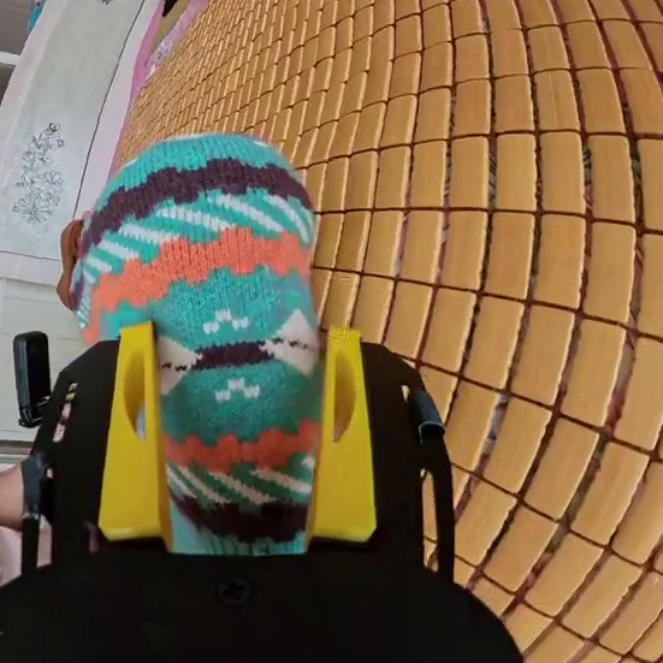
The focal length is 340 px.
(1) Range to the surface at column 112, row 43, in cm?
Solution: About 92.9 cm
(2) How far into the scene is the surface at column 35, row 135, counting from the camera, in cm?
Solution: About 85.0 cm
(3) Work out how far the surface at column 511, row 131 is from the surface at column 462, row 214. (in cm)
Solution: About 5.5 cm
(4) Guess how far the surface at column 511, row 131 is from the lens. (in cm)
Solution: About 15.4 cm
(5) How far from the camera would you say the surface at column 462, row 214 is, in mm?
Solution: About 175 mm
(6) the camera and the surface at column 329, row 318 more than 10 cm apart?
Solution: Yes
